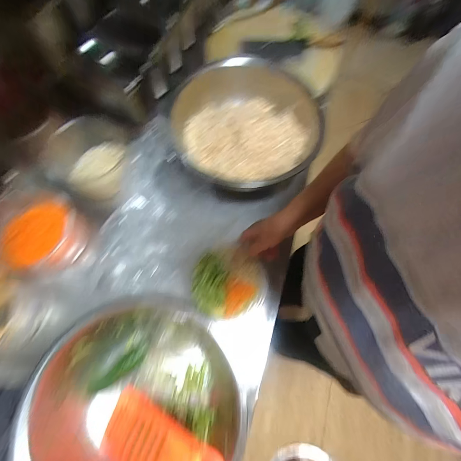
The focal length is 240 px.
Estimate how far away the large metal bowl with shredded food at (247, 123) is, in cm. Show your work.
Endpoints: (169, 123), (324, 123)
Physical size ≈ 39.8 cm
Apparent size = 324 - 169 = 155 px
Distance from the camera = focal length × physical size / apparent size = 240 × 39.8 / 155 = 61.6 cm
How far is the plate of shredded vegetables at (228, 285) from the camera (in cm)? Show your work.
Endpoints: (228, 245), (228, 319)
Physical size ≈ 15.4 cm
Apparent size = 319 - 245 = 74 px
Distance from the camera = focal length × physical size / apparent size = 240 × 15.4 / 74 = 49.9 cm
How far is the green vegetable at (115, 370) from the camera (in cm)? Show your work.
Endpoints: (90, 394), (148, 345)
Physical size ≈ 14.5 cm
Apparent size = √((148 - 90)² + (394 - 345)²) = 76 px
Distance from the camera = focal length × physical size / apparent size = 240 × 14.5 / 76 = 45.8 cm
